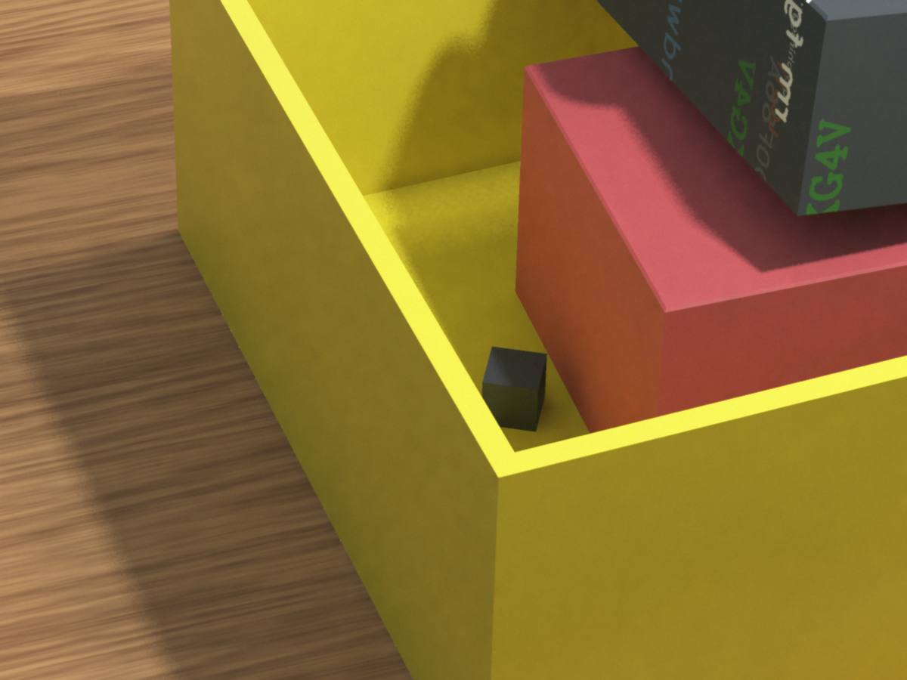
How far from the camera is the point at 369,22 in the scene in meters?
1.088

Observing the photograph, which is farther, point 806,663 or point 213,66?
point 213,66

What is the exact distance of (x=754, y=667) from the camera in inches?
36.96

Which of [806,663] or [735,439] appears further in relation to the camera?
[806,663]

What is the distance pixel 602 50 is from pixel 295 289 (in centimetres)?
17.5

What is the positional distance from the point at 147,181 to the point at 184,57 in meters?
0.087

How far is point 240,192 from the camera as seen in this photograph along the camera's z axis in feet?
3.392

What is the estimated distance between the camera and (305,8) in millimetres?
1076

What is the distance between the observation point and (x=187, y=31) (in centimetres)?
105.1

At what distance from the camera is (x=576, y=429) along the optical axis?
41.26 inches

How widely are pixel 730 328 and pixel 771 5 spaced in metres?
0.087

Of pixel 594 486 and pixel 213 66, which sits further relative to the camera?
pixel 213 66

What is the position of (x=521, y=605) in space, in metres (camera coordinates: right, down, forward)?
(0.017, 0.066, 0.890)

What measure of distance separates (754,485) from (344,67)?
25.7 centimetres

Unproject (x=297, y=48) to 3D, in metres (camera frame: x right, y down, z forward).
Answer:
(-0.047, -0.088, 1.084)

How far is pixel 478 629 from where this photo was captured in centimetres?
90.4

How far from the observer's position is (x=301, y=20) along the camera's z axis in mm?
1078

